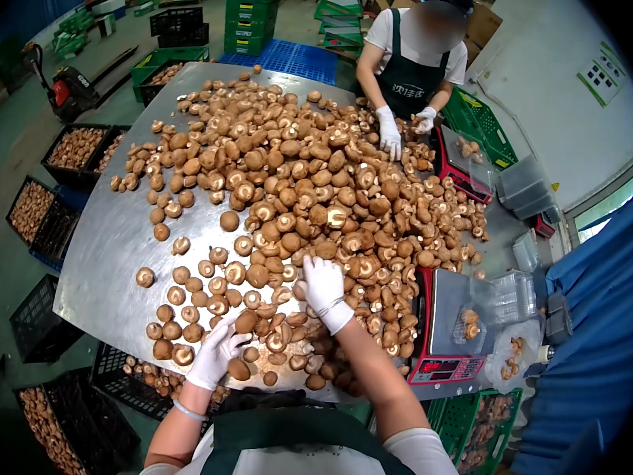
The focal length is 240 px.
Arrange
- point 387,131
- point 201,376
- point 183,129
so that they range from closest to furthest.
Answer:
point 201,376 → point 183,129 → point 387,131

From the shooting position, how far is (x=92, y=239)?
45.6 centimetres

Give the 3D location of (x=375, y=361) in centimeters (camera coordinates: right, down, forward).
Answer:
(10.5, 20.9, 36.9)

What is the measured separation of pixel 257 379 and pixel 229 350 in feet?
0.377

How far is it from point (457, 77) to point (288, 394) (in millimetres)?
1232

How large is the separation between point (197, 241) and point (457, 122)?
5.299 feet

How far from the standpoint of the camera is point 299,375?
0.494m

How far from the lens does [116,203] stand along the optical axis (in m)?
0.511

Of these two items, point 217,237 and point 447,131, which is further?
point 447,131

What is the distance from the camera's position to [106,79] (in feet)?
4.598

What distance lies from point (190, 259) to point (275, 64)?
7.441 feet

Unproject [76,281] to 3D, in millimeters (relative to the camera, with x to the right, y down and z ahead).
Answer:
(-630, 112, 399)

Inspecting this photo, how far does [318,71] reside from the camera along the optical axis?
2.094m

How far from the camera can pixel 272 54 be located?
2.007 m

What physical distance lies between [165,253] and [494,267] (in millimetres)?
1104

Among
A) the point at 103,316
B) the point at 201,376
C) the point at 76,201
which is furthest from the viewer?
the point at 76,201

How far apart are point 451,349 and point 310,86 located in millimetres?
1051

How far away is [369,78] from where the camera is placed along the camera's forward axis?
2.436 ft

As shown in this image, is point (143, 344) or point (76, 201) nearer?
point (143, 344)

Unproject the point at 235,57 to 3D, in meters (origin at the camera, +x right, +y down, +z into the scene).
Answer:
(-0.753, -1.800, 1.840)

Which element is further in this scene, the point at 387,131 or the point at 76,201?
the point at 76,201

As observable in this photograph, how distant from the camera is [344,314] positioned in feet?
1.440

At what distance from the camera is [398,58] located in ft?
2.260
